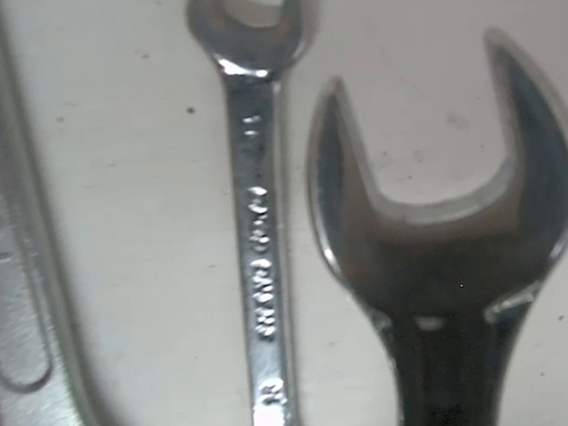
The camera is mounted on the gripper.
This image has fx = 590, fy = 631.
Camera distance of the spot at (x=267, y=195)?

Estimated at 17.0cm.

Report the depth value at the spot at (x=25, y=153).

It's 17.4cm away.

Estimate the camera's range to the spot at (x=240, y=101).

It's 16.7cm away.

Camera distance of the spot at (x=65, y=122)?

Close to 17.1cm.

Could you estimate how far the spot at (x=130, y=46) is from the camera?

It's about 16.7cm away.

So how far away from us is the spot at (x=549, y=377) in this picture?

Around 17.2cm.

what depth is the spot at (x=164, y=59) at

Looks like 16.7cm.

